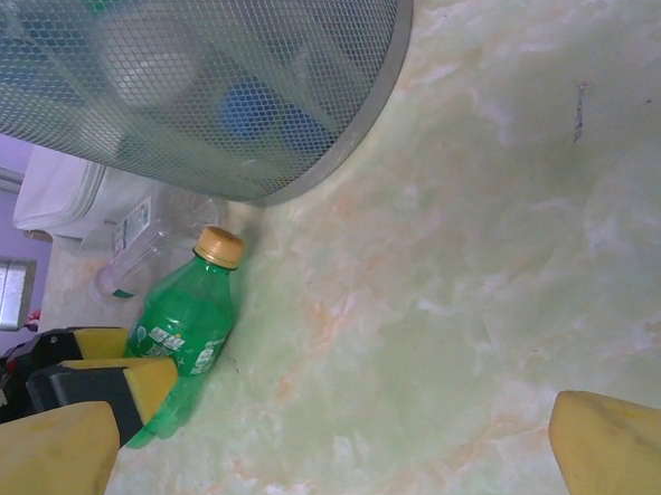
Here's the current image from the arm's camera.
How much more distant from the viewpoint is the spot at pixel 30,326 than the spot at pixel 107,300 (centimetres)?
approximately 29.9cm
How far does the spot at pixel 194,22 lie from the point of view of this shot (centimetres)?
approximately 18.2cm
Quick one: the spot at pixel 602,13 nearer the lens than the spot at pixel 72,10? Write 1 for yes and 0 for no.
0
For my depth test, please say which of the spot at pixel 334,300 and the spot at pixel 459,446 is the farther object.
the spot at pixel 334,300
Tell me the distance from the viewpoint to the green bottle at 188,321. Report lengths in centimetres.
approximately 28.4cm
